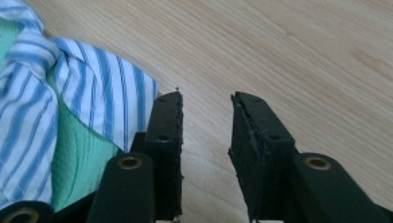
Along the camera's depth axis, how much farther is point (x=151, y=11) than the striped collar @ (x=32, y=92) in cm? A rough figure will do. Don't use digits.
Three centimetres.
The striped collar @ (x=32, y=92) is how far from point (x=199, y=133) in cm? A rough figure will do. Don't use digits.
Eight centimetres.
Point (x=175, y=61) — depth in cm? A rough figure will do. Don't use digits.
Sixteen centimetres.
Please report the distance between the lens and point (x=36, y=180). [cm] A rough figure will do. Don't use digits.
Thirteen centimetres.
